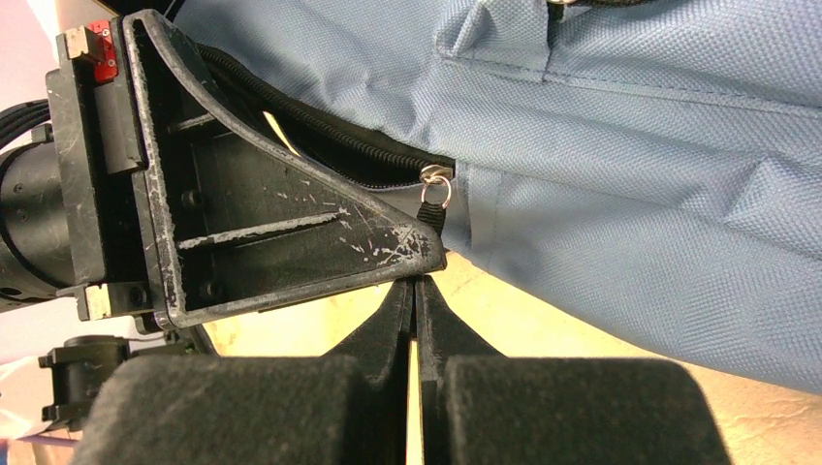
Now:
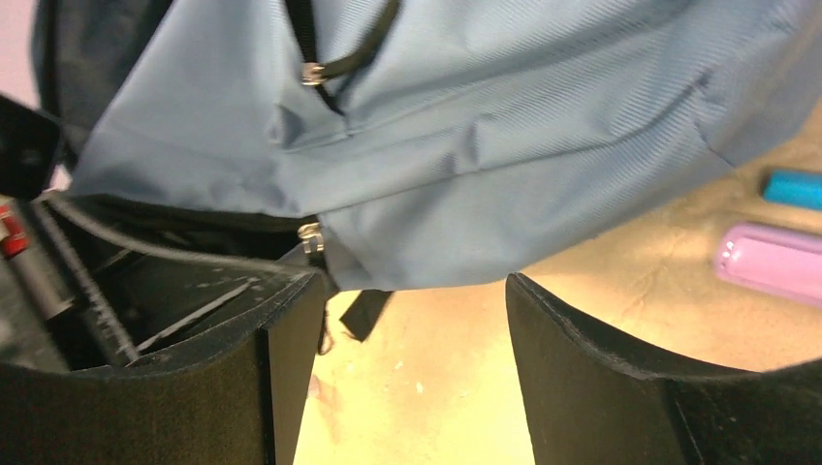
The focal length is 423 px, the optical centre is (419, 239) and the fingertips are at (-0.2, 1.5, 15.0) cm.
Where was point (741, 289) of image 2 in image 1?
out of view
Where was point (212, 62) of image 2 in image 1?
out of view
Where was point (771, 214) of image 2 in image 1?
out of view
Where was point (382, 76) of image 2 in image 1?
[669, 37]
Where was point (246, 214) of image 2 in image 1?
[360, 127]
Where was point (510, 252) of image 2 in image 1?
[684, 342]
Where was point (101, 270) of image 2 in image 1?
[172, 132]
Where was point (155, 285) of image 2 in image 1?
[226, 172]
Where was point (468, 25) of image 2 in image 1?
out of view
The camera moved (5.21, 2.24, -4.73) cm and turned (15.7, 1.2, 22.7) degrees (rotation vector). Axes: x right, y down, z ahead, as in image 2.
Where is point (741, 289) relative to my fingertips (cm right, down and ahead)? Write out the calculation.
In image 1: out of view, so can't triangulate
Depth by eye ≈ 16.3 cm
Right of the camera ≈ 12.6 cm
Down from the camera ≈ 1.9 cm
Offset = (right, down, depth) − fingertips = (12.6, 1.9, 16.3) − (-0.2, 1.5, 15.0) = (12.8, 0.4, 1.3) cm
Is that point where the fingertips would close? no
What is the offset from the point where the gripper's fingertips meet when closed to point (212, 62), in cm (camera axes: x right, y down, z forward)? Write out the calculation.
In image 1: out of view, so can't triangulate
Depth by eye ≈ 21.1 cm
Right of the camera ≈ -10.4 cm
Down from the camera ≈ -9.0 cm
Offset = (right, down, depth) − fingertips = (-10.4, -9.0, 21.1) − (-0.2, 1.5, 15.0) = (-10.2, -10.5, 6.1) cm
Is that point where the fingertips would close? no
